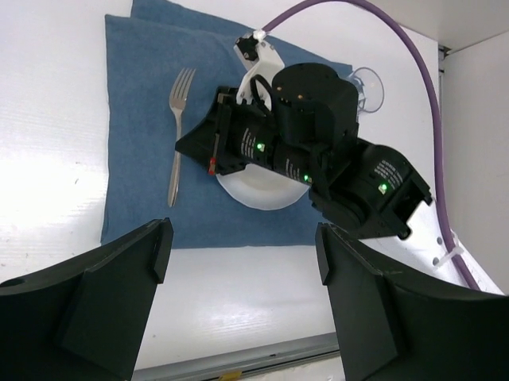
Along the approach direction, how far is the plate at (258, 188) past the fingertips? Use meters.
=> Approximately 0.26 meters.
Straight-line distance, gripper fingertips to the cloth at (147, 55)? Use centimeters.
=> It measures 42 centimeters.
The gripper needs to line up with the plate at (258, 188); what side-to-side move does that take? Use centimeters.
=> About 1 centimeter to the right, I think.
